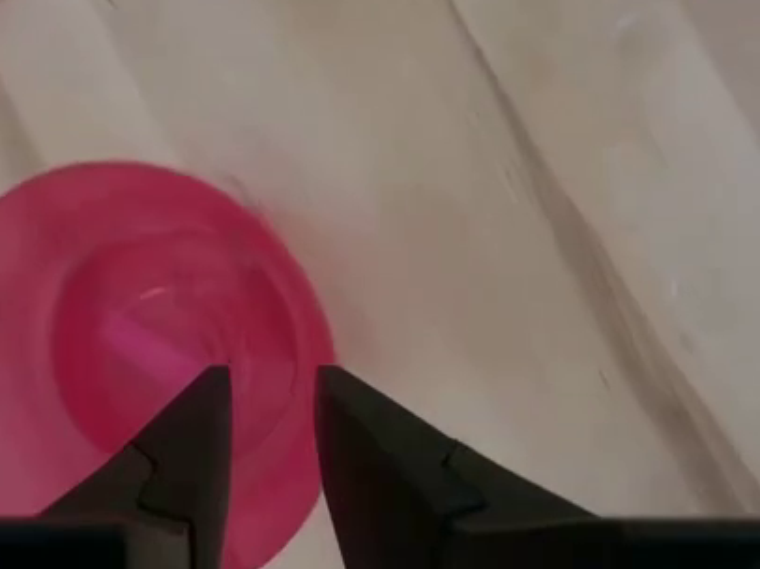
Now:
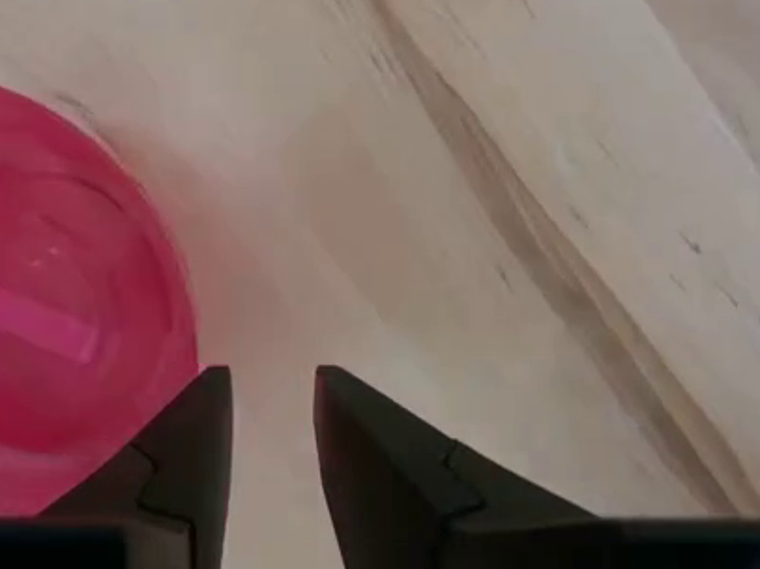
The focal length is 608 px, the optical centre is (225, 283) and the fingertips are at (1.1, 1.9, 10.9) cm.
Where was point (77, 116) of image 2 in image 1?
[234, 190]
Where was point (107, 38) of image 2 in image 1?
[271, 130]
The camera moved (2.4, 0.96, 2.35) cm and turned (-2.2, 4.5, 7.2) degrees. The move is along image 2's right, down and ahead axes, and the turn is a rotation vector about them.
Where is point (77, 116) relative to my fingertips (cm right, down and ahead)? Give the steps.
In image 1: (234, 190)
Lens distortion: small
With the camera's turn undone = (234, 190) rotated by (2.2, -4.5, -7.2) degrees = (173, 168)
Disparity in x = 173 − 77 = 96 px
Pixels from centre = 173 − 225 = -52 px
Depth = (focal length × move right − pixels from centre × move ahead) ÷ disparity = (608 × 2.4 − (-52) × 2.35) ÷ 96 = (1459.2 − (-122.2)) ÷ 96 = 1581.4 ÷ 96 = 16.5 cm
Right of the camera = (x − centre x) × depth ÷ focal length = (77 − 225) × 16.5 ÷ 608 = -4.0 cm
Down from the camera = (y − centre y) × depth ÷ focal length = (116 − 283) × 16.5 ÷ 608 = -4.5 cm
From the fingertips = (right, down, depth) − fingertips = (-4.0, -4.5, 16.5) − (1.1, 1.9, 10.9) = (-5.1, -6.4, 5.6) cm
Between the fingers? no
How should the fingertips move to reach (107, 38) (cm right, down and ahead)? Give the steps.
In image 1: (271, 130)
Lens distortion: small
With the camera's turn undone = (271, 130) rotated by (2.2, -4.5, -7.2) degrees = (202, 104)
Disparity in x = 202 − 107 = 95 px
Pixels from centre = 202 − 225 = -23 px
Depth = (focal length × move right − pixels from centre × move ahead) ÷ disparity = (608 × 2.4 − (-23) × 2.35) ÷ 95 = (1459.2 − (-54.05)) ÷ 95 = 1513.25 ÷ 95 = 15.9 cm
Right of the camera = (x − centre x) × depth ÷ focal length = (107 − 225) × 15.9 ÷ 608 = -3.1 cm
Down from the camera = (y − centre y) × depth ÷ focal length = (38 − 283) × 15.9 ÷ 608 = -6.4 cm
From the fingertips = (right, down, depth) − fingertips = (-3.1, -6.4, 15.9) − (1.1, 1.9, 10.9) = (-4.2, -8.3, 5.0) cm
Between the fingers? no
